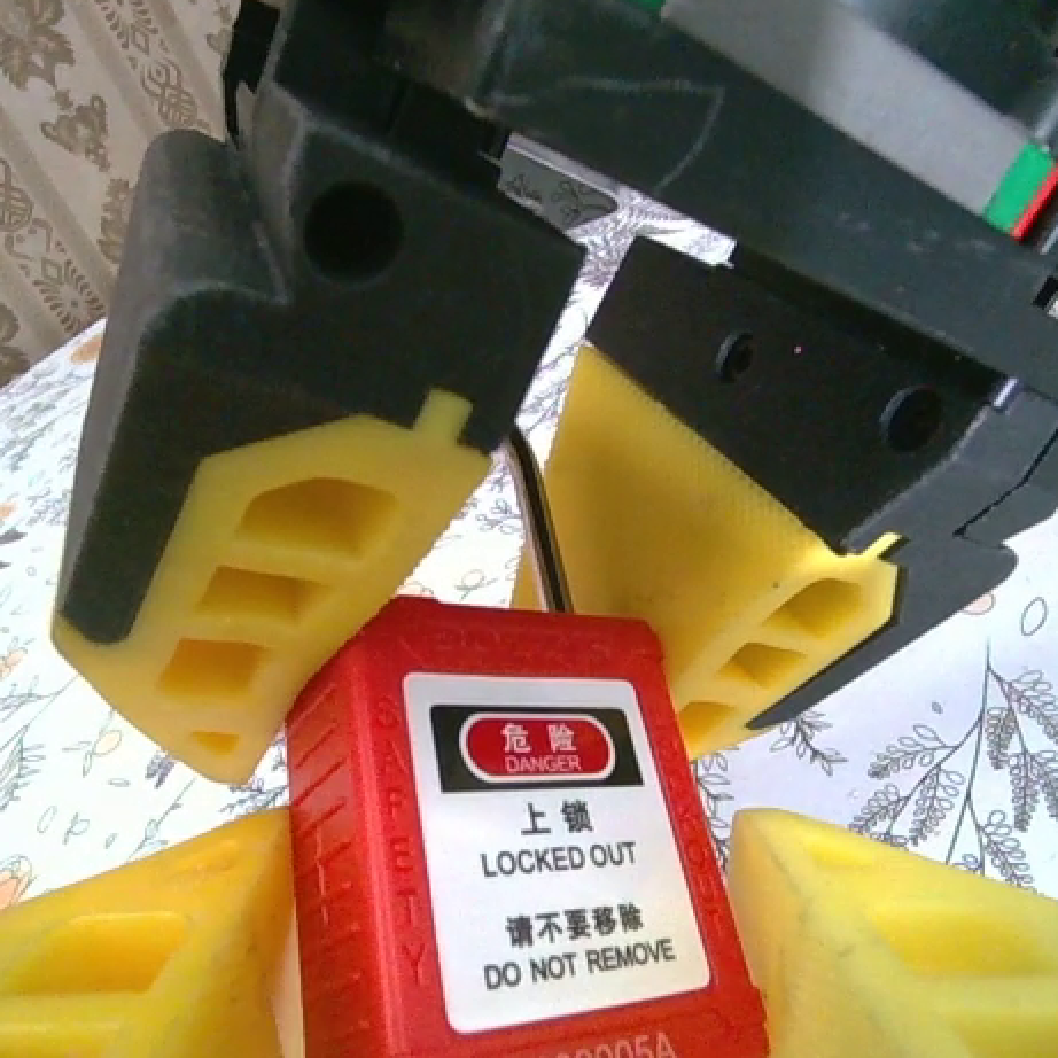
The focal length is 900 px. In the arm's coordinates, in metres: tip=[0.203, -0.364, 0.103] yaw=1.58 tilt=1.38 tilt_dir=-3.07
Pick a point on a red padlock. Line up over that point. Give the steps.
Red padlock: at (529, 852)
Going straight down, the gripper lands at: (529, 858)
Offset right in the image ≈ 0.003 m
Offset up in the image ≈ -0.007 m
Image right, in the arm's axes = (cos(yaw), sin(yaw)) = (cos(1.58), sin(1.58)) = (-0.009, 1.000)
Image up, in the arm's axes = (-sin(yaw), cos(yaw)) = (-1.000, -0.009)
Move = offset right × image right + offset up × image up = 0.003 × (-0.009, 1.000) + (-0.007) × (-1.000, -0.009) = (0.007, 0.003) m
New position = tip + move = (0.203, -0.364) + (0.007, 0.003) = (0.210, -0.361) m
Distance to move = √(0.007² + 0.003²) = 0.008 m
Lined up before moving (within 0.02 m)? 0.008 < 0.02, so yes
